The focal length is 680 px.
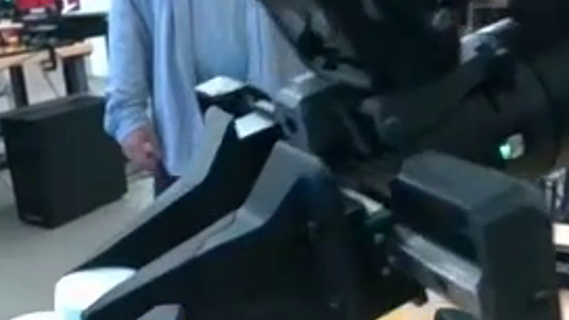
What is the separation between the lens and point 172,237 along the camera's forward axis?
238 millimetres

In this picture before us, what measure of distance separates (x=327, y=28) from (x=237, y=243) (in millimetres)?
68

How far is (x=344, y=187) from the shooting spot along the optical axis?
0.213 meters

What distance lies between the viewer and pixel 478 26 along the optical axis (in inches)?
8.54

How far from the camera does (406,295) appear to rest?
20.1 cm

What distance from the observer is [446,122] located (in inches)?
8.16

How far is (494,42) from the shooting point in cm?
20.9

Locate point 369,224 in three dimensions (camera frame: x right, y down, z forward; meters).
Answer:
(0.025, 0.020, 0.202)

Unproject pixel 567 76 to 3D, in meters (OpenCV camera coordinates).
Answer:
(0.083, -0.024, 0.205)

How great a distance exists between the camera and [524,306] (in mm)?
169

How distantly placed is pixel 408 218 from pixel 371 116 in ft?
0.123

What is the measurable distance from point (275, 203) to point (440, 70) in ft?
0.208

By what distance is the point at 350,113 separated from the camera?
0.221m

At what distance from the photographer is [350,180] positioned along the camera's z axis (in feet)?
0.707

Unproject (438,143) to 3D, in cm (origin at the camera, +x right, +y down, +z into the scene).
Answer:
(4.7, -0.5, 20.9)
